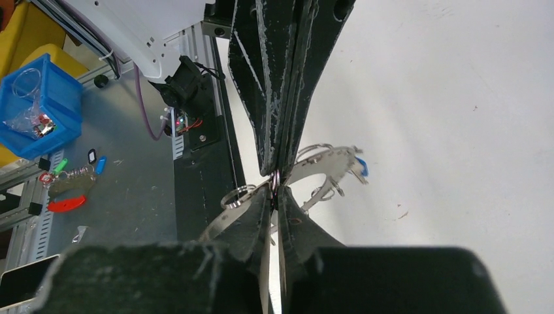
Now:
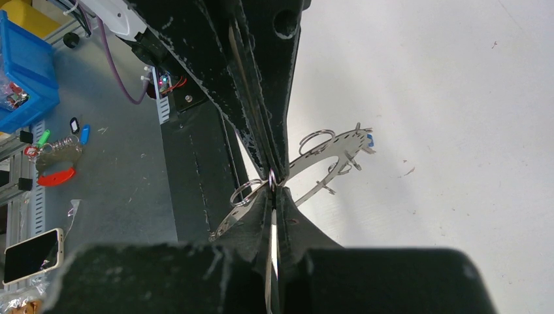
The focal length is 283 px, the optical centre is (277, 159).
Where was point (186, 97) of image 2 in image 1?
[200, 137]
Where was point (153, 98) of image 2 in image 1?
[169, 136]
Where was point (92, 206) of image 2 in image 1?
[97, 234]
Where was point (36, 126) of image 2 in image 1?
[55, 155]
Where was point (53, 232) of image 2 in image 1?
[55, 258]
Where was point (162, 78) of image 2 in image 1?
[180, 118]
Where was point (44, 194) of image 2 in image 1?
[51, 220]
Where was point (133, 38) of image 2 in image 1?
[163, 80]
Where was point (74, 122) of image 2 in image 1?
[92, 153]
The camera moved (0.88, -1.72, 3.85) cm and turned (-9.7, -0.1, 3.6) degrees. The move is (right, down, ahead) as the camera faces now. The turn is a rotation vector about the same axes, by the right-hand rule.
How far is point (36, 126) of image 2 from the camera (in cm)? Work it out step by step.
Match in image 1: (55, 155)
Lens distortion: small
Without the rotation = (55, 155) rotated by (9.7, 0.1, -3.6) degrees = (52, 121)
Parallax in x = 52 - 36 = 16 px
Pixels from centre = 52 - 277 = -225 px
Depth = (focal length × move right - pixels from centre × move ahead) / parallax = (283 × 0.88 - (-225) × 3.85) / 16 = (249.04 - (-866.25)) / 16 = 1115.29 / 16 = 69.7 cm
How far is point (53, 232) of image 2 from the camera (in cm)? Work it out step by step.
Match in image 1: (55, 258)
Lens distortion: small
Without the rotation = (55, 258) rotated by (9.7, 0.1, -3.6) degrees = (71, 220)
Parallax in x = 71 - 53 = 18 px
Pixels from centre = 71 - 277 = -206 px
Depth = (focal length × move right - pixels from centre × move ahead) / parallax = (283 × 0.88 - (-206) × 3.85) / 18 = (249.04 - (-793.1)) / 18 = 1042.14 / 18 = 57.9 cm
